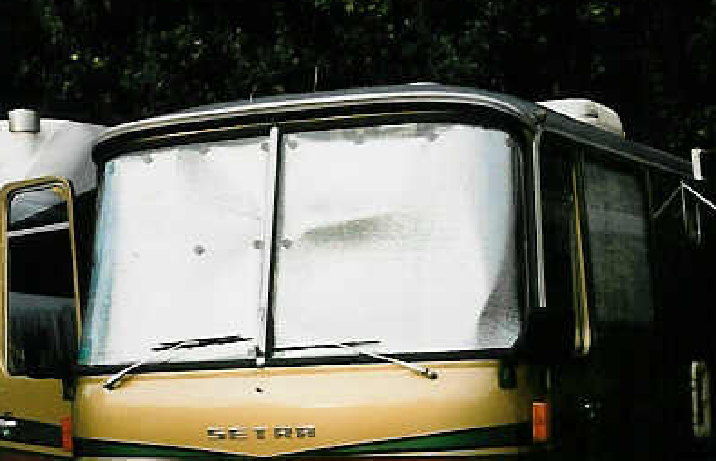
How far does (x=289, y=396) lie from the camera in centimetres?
862

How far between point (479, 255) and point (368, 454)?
101 centimetres

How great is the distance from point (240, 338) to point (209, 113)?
1.13 metres

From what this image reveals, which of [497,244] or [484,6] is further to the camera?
[484,6]

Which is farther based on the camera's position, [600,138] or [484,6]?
[484,6]

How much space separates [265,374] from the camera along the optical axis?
28.5 ft

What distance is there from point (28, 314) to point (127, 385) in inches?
60.0

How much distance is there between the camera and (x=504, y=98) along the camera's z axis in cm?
875

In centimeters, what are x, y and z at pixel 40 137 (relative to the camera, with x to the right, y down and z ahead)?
(-216, -63, 1318)

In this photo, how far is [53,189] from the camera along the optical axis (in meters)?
9.74

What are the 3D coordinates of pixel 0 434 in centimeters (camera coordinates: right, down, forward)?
(-189, 108, 1019)

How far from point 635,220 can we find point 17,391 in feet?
11.0

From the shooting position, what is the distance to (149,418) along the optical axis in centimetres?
887

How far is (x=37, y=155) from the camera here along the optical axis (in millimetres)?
13002

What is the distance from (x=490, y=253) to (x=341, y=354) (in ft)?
2.62

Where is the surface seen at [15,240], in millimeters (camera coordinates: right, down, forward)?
(-1791, 51, 10099)

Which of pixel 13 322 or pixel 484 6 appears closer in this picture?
pixel 13 322

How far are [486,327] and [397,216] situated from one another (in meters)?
0.67

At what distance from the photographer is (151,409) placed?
8.86 meters

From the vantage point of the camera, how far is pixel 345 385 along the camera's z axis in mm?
8548

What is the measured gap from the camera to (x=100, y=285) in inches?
363
